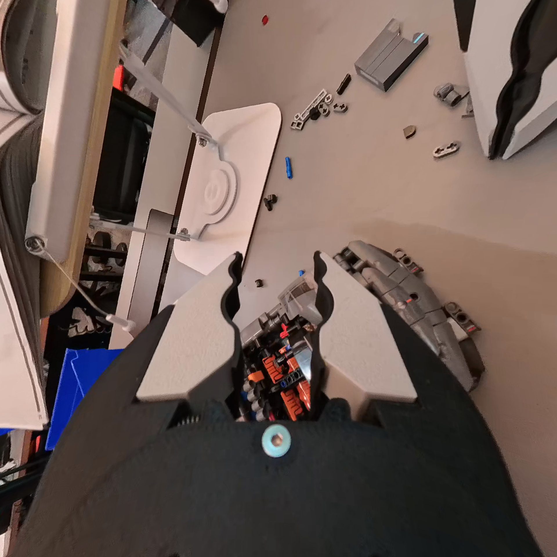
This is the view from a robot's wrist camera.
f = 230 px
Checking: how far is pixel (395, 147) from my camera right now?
I'd estimate 0.193 m.
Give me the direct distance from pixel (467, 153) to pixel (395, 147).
Around 0.051 m.
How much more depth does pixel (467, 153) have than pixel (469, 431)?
Pixel (467, 153) sits 0.110 m further back.
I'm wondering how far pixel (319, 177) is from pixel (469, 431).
Close to 0.227 m.
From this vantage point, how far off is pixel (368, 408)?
Estimated at 0.062 m.
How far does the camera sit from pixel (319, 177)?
Somewhere near 0.235 m.
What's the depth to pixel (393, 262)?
The depth is 0.165 m.
